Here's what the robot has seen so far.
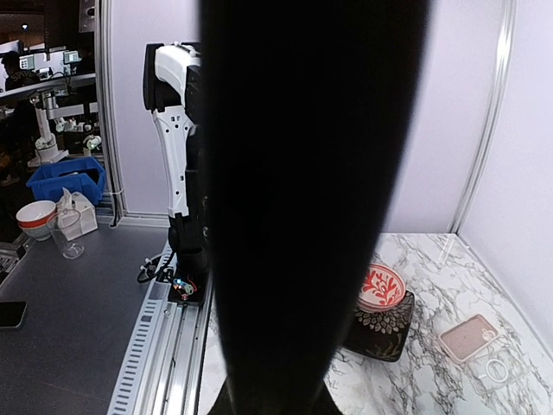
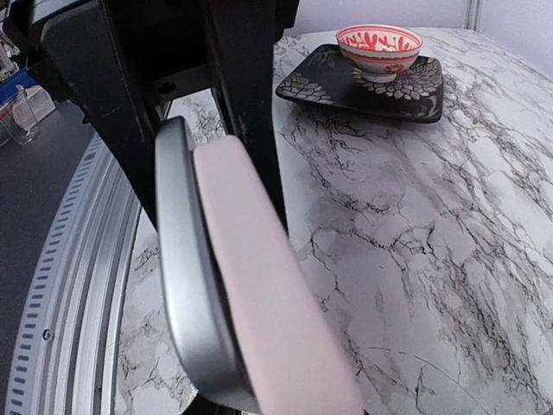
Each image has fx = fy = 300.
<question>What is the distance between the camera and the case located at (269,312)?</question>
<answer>Around 4.1 cm</answer>
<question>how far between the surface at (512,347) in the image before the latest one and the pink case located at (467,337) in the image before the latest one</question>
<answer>Around 12.4 cm</answer>
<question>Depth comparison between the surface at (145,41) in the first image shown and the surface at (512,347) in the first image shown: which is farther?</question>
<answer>The surface at (145,41) in the first image shown</answer>
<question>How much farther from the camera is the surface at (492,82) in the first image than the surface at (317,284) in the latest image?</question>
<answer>45.0 cm</answer>
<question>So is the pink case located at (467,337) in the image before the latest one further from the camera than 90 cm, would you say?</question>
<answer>No</answer>
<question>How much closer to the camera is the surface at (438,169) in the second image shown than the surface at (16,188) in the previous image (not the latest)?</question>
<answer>198.2 cm</answer>
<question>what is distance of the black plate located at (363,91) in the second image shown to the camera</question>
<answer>Around 34.5 cm</answer>
